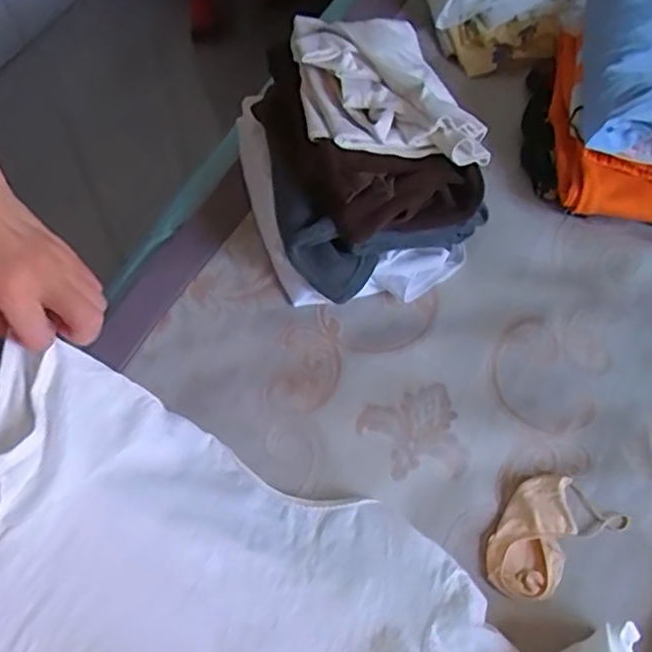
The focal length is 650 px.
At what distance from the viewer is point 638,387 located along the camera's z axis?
1.988 ft

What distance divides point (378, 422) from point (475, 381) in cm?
10.3

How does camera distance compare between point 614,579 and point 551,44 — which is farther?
point 551,44

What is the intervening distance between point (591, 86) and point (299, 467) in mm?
488

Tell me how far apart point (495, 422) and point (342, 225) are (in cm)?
23.1

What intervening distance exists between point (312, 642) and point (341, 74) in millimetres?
480

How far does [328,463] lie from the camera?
58.5 centimetres

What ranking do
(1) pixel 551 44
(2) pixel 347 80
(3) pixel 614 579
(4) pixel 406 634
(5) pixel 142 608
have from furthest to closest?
(1) pixel 551 44 → (2) pixel 347 80 → (3) pixel 614 579 → (4) pixel 406 634 → (5) pixel 142 608

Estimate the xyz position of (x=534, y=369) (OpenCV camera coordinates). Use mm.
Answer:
(203, 43, 615)

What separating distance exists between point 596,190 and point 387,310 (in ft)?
0.836

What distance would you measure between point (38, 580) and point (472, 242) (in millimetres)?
497

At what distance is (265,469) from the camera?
23.01 inches

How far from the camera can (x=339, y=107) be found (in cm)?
59.9

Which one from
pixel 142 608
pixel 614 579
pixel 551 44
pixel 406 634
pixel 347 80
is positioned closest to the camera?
pixel 142 608

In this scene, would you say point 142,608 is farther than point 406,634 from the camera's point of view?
No

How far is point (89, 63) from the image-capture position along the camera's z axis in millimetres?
1920

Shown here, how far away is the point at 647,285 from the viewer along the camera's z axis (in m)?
0.653

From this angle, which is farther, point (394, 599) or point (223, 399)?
point (223, 399)

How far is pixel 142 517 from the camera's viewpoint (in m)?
0.460

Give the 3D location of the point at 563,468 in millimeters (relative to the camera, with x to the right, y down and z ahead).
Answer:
(216, 130, 566)

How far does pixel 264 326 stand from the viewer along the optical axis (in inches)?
25.64

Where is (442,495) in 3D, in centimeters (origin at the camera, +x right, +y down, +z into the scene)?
(10.5, 15.2, 56.8)

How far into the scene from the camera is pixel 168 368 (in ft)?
2.040
